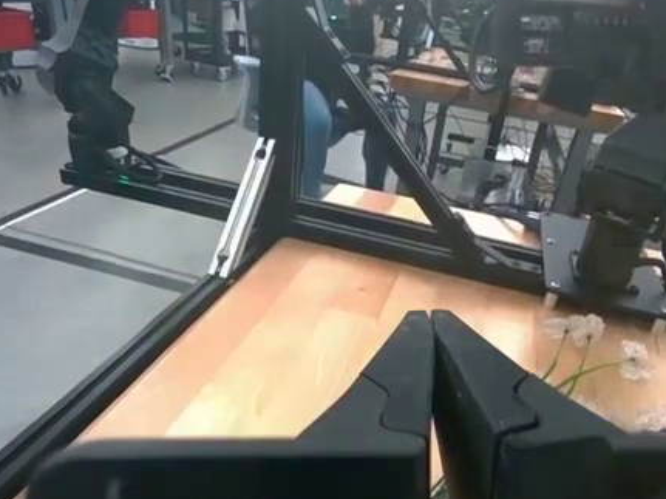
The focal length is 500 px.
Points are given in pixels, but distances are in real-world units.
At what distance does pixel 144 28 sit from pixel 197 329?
450.2cm

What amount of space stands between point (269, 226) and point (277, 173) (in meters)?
0.058

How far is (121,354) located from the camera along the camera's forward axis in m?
0.381

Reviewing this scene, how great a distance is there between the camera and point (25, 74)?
3971 millimetres

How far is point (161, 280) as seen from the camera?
1826 millimetres

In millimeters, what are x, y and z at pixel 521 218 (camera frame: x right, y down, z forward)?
(251, -41, 644)

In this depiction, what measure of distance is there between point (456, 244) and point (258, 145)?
0.227 metres

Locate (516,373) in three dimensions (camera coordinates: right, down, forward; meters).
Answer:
(0.027, 0.018, 0.072)

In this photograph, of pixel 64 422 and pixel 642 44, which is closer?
pixel 642 44

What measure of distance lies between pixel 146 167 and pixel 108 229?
1638 mm

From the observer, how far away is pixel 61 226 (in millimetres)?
2143

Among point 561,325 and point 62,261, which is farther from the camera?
point 62,261

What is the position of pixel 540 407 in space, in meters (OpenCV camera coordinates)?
(0.027, 0.020, 0.062)

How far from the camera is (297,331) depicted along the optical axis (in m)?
0.423

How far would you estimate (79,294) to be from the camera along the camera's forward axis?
1723 millimetres

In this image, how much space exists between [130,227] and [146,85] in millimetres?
2474

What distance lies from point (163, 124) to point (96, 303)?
1990mm

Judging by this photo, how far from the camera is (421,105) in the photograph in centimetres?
173.3

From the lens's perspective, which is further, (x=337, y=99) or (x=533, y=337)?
(x=337, y=99)

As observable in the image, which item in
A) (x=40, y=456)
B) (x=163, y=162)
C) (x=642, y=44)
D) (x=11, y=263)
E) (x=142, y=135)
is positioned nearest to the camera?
(x=642, y=44)

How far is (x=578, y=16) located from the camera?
0.195m

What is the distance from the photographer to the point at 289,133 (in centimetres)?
51.3

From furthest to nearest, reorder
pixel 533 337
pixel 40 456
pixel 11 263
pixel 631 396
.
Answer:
pixel 11 263
pixel 533 337
pixel 631 396
pixel 40 456
